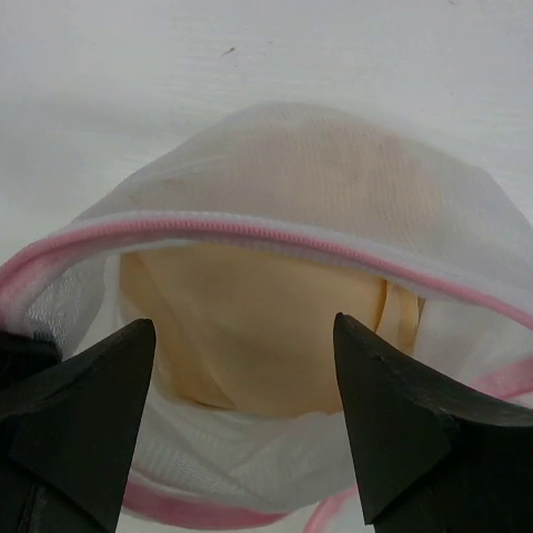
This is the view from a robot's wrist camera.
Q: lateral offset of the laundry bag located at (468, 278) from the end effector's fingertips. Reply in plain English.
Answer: The lateral move that lines the hand up with the laundry bag located at (468, 278) is 4.3 inches right.
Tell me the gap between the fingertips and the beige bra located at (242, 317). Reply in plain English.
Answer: Right now, the beige bra located at (242, 317) is 3.3 inches from the gripper tips.
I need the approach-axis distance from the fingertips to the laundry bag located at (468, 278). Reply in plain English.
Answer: The along-axis distance from the fingertips to the laundry bag located at (468, 278) works out to 2.1 inches.
